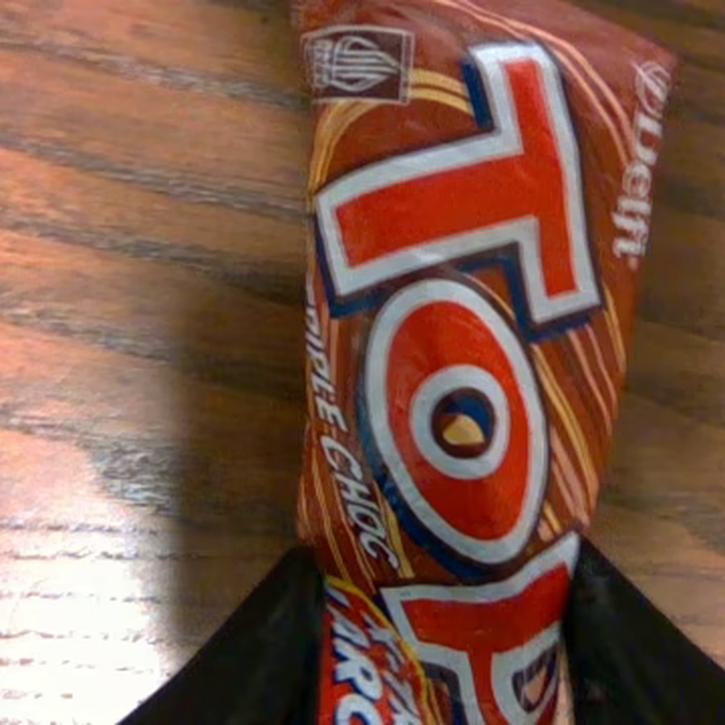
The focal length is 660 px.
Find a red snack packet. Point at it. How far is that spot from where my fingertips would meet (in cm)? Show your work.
Where the fingertips would meet: pixel (419, 600), depth ≈ 9.5 cm
Red snack packet: pixel (492, 101), depth ≈ 7.2 cm
Forward = object depth − fingertip depth = 7.2 − 9.5 = -2.3 cm
Right of the fingertips ≈ 0.8 cm
Down from the fingertips ≈ -6.3 cm
Total distance = √(forward² + right² + down²) = √((-2.3)² + 0.8² + (-6.3)²) = 6.8 cm
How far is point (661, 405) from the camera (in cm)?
10.4
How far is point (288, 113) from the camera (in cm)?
9.2
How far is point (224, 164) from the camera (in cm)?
9.2
